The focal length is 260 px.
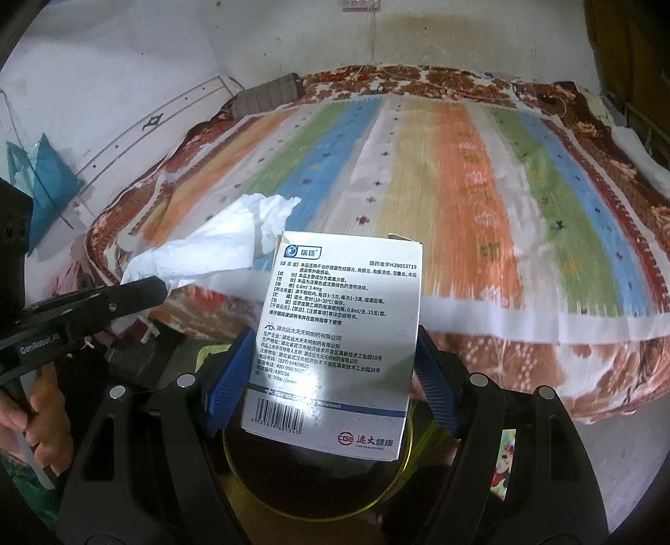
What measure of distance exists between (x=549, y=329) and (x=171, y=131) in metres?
1.548

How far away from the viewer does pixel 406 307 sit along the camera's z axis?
10.4 cm

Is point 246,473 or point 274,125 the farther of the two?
point 274,125

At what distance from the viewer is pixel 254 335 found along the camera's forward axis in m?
0.109

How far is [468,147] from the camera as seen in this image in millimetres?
487

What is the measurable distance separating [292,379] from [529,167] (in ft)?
1.965

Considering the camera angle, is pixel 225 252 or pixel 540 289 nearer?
pixel 225 252

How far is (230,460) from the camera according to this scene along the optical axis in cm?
24.6

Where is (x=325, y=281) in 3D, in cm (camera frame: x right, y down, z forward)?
(-0.3, 0.7, 11.4)

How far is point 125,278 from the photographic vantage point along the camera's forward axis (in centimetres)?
12.6

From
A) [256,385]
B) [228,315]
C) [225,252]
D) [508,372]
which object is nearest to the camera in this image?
[256,385]

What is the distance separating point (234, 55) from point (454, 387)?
1.790 metres

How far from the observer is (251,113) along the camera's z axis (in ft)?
3.452

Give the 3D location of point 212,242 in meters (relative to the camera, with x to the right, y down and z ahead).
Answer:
(-0.072, -0.014, 0.142)

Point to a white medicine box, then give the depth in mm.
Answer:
[339,336], 104 mm

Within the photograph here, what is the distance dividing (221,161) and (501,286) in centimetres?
80.9

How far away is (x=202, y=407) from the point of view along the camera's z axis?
64 mm

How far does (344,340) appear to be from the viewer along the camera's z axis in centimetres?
10.3
